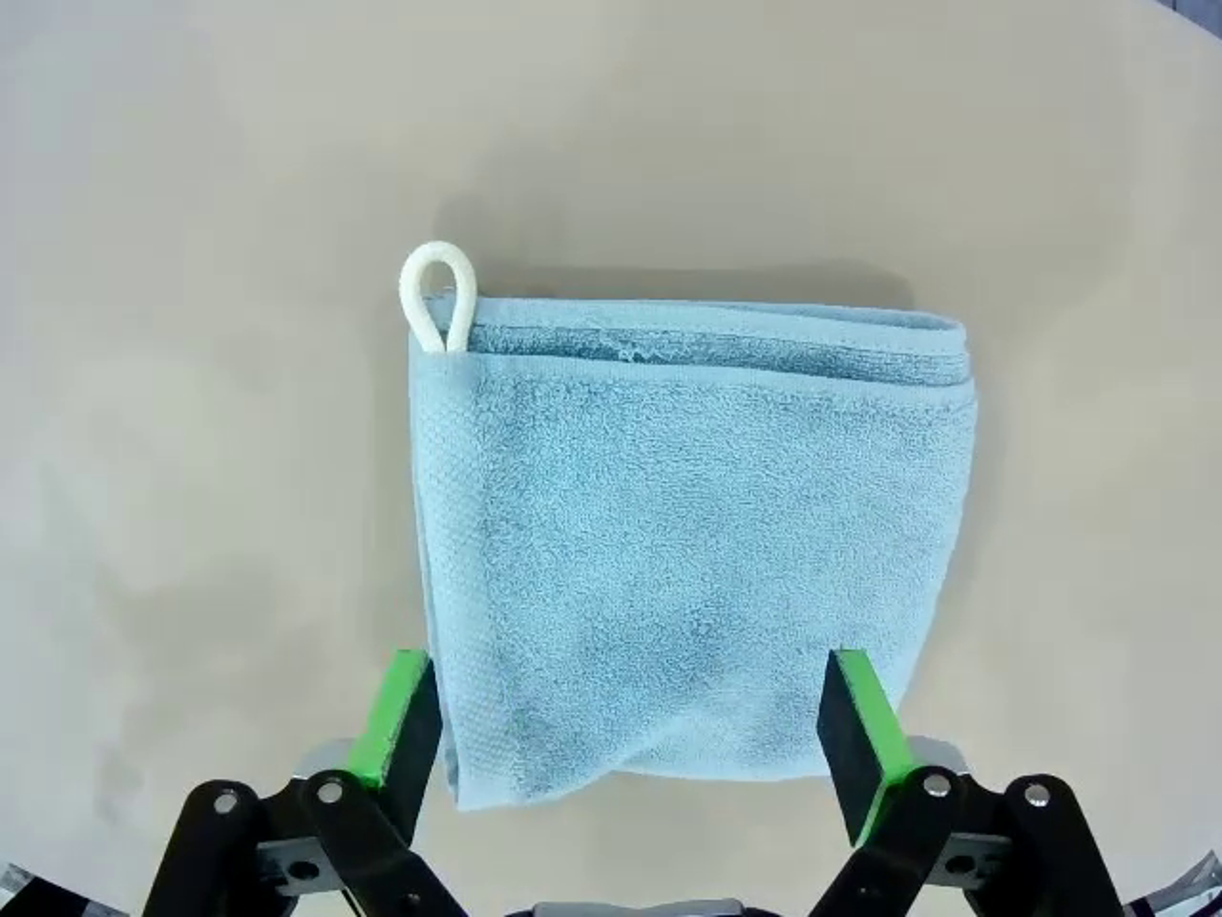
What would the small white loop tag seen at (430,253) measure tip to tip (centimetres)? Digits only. 3.1
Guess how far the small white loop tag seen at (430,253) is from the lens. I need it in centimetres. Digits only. 18.1
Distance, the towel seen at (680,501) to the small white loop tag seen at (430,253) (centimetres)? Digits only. 10.4
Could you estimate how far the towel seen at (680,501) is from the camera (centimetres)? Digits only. 21.2
